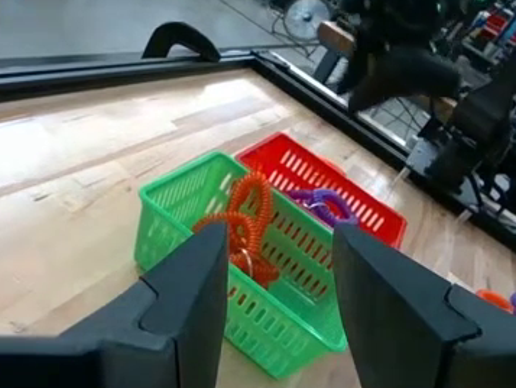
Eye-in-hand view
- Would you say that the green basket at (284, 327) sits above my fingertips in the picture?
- No.
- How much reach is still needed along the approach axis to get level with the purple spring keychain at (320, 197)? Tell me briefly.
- Roughly 283 mm ahead of the tips.
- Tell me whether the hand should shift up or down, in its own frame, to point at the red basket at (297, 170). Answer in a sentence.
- In the tool frame, pointing straight at the red basket at (297, 170) requires the gripper to move down.
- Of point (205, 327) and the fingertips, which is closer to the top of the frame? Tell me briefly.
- The fingertips are closer to the top edge than point (205, 327).
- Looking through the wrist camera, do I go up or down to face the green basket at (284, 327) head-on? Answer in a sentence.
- Shift down, then it points at the green basket at (284, 327).
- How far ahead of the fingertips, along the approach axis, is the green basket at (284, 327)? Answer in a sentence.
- It's 120 mm.
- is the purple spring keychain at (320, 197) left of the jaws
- No.
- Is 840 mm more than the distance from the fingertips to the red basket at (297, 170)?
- Yes.
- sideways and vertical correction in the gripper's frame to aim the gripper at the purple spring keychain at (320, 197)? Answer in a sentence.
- Aligning the claw with the purple spring keychain at (320, 197) in the gripper's own frame takes 52 mm right and 112 mm down.
